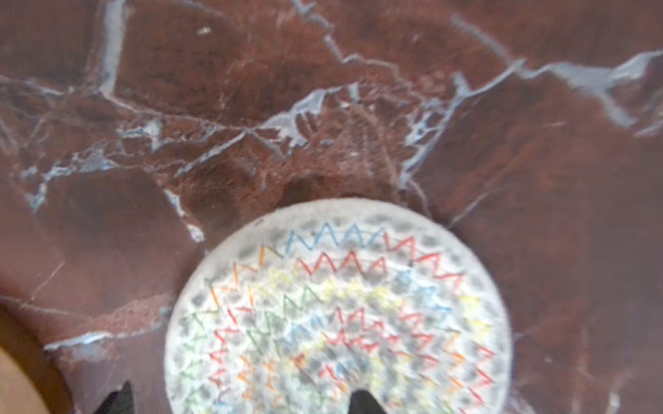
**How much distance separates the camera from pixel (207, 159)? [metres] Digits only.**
0.113

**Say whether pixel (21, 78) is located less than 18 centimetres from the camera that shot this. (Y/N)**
Y

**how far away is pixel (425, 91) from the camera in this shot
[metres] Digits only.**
0.122

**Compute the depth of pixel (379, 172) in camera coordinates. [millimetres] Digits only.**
126

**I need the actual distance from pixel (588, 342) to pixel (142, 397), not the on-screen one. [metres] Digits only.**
0.145

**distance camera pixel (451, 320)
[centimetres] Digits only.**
13.6

